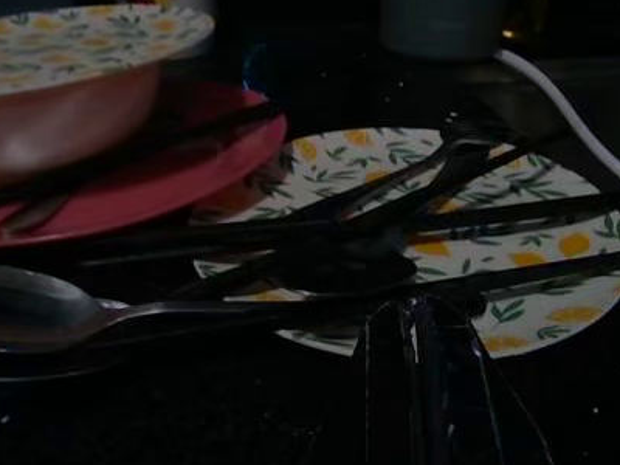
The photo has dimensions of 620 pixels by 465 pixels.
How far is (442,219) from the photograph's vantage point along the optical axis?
0.914 ft

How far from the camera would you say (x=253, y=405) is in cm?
19.9

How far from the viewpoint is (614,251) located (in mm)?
248

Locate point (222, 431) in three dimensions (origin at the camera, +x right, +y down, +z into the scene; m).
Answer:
(-0.025, 0.058, 0.190)

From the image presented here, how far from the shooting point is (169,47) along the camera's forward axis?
1.050 feet

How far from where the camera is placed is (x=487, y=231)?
28.0 centimetres

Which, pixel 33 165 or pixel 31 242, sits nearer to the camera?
pixel 31 242

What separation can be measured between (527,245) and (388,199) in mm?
72

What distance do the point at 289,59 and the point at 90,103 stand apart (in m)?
0.261

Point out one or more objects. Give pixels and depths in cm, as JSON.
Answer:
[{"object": "polished metal spoon", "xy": [25, 309], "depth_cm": 20.2}]

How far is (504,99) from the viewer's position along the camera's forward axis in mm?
549

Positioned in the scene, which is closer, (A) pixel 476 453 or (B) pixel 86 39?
(A) pixel 476 453

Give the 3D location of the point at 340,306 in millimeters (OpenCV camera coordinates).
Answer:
(11, 26, 227)

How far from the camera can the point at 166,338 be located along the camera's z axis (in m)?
0.213

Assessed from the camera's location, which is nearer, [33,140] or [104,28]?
[33,140]

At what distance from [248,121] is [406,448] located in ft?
0.983

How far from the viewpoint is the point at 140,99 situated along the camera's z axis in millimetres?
318

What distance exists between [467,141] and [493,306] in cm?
14.0
